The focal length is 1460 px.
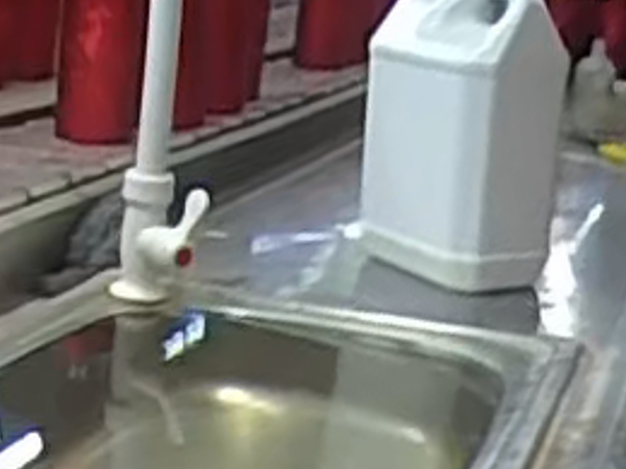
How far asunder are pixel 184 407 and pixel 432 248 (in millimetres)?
287

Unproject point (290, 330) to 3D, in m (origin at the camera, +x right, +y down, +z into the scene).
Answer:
(-0.017, 0.070, 1.053)

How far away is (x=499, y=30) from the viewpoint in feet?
3.540

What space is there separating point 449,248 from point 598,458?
1.182 feet

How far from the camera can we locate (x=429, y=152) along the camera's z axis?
1109 mm

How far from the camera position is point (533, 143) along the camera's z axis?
1.136 meters

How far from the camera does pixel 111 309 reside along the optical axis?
100.8 cm

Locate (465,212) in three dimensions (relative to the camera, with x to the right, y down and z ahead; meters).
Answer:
(0.113, -0.016, 1.104)

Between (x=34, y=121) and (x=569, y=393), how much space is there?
2.710 ft

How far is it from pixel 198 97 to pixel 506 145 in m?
0.648

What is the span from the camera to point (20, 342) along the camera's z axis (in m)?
0.909

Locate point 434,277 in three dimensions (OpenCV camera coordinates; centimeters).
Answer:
(9.2, 3.3, 111.7)

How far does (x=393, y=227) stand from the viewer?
3.627 ft

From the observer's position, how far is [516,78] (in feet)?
3.589

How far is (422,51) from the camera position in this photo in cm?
114.5

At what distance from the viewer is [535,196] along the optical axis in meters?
1.144
